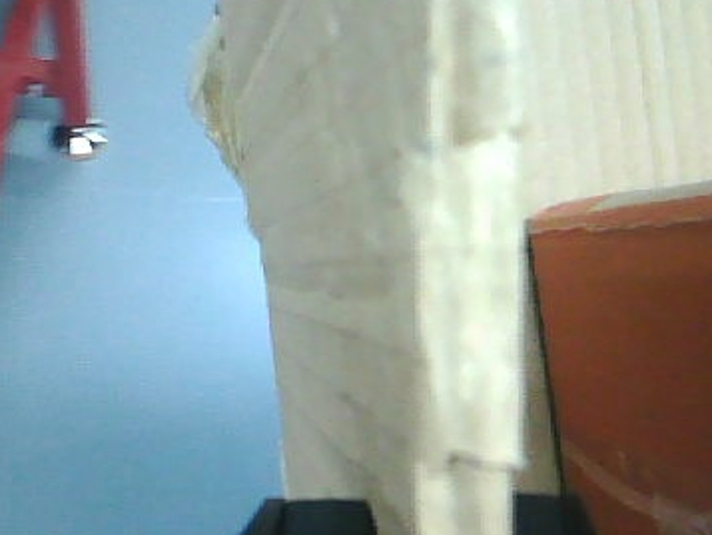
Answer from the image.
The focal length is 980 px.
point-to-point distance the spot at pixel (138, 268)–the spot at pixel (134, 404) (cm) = 14.3
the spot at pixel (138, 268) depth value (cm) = 105.7
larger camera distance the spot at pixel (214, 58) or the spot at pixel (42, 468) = spot at pixel (42, 468)
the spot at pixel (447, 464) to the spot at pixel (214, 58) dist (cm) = 18.7
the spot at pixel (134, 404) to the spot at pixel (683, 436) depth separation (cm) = 86.8
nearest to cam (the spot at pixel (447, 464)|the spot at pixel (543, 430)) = spot at pixel (447, 464)
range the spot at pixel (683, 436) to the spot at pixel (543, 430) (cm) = 7.3
